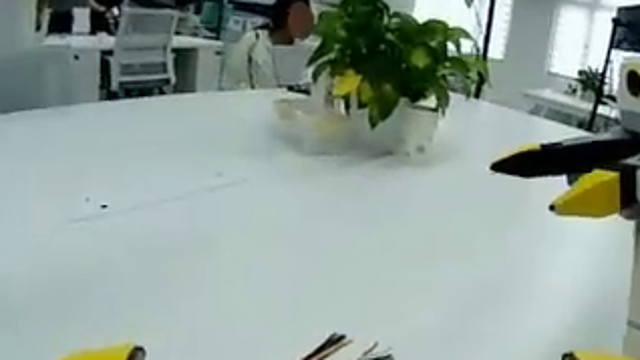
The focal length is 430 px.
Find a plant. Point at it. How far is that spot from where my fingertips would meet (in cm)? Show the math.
Where the fingertips would meet: pixel (354, 320), depth ~ 12.4 cm
Plant: pixel (387, 59), depth ~ 81.0 cm
Forward = object depth - fingertip depth = 81.0 - 12.4 = 68.6 cm
Right of the fingertips ~ 5.0 cm
Down from the fingertips ~ -24.0 cm
Straight-line distance = sqrt(forward**2 + right**2 + down**2) = sqrt(68.6**2 + 5.0**2 + (-24.0)**2) = 72.8 cm
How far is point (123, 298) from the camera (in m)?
0.336
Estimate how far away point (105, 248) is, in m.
0.402
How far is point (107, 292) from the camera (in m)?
0.338
